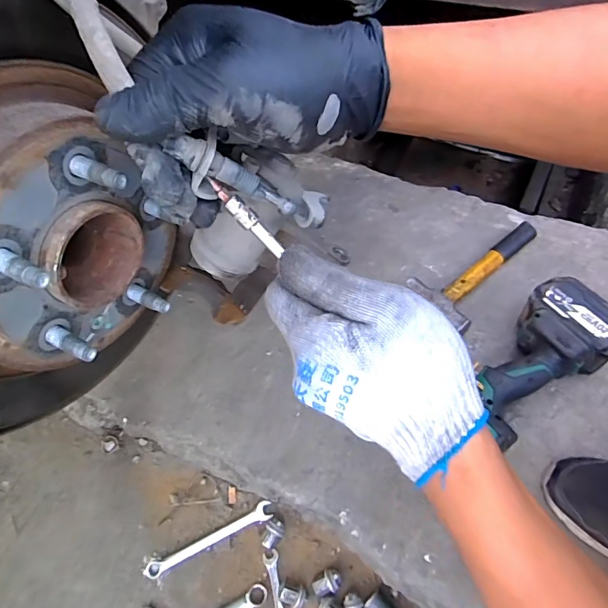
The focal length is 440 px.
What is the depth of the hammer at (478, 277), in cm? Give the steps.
Edges: (528, 221), (444, 315)
True size across the line of sight: about 20.5 cm
Apparent size = sqrt((528 - 444)^2 + (315 - 221)^2) = 126 px
Distance from the camera = focal length * true size / apparent size = 440 * 20.5 / 126 = 71.6 cm
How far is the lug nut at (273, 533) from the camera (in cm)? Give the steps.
Edges: (275, 517), (269, 549)
True size across the line of sight: about 4.4 cm
Apparent size = sqrt((275 - 269)^2 + (549 - 517)^2) = 33 px
Distance from the camera = focal length * true size / apparent size = 440 * 4.4 / 33 = 58.7 cm
